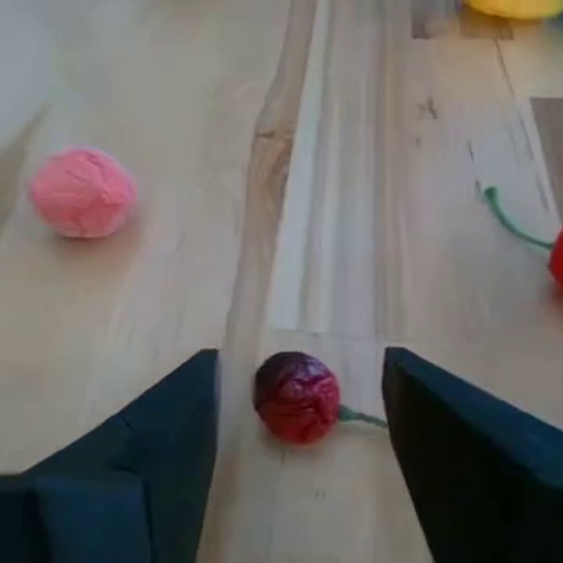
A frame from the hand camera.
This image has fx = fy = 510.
With the camera's rightward direction counted as positive, is the sideways correction the gripper needs to line up with the pink ball positive or negative? -> negative
To give the dark red berry more sideways clearance from the pink ball, which way should the dark red berry be slid in the image, right or left? -> right
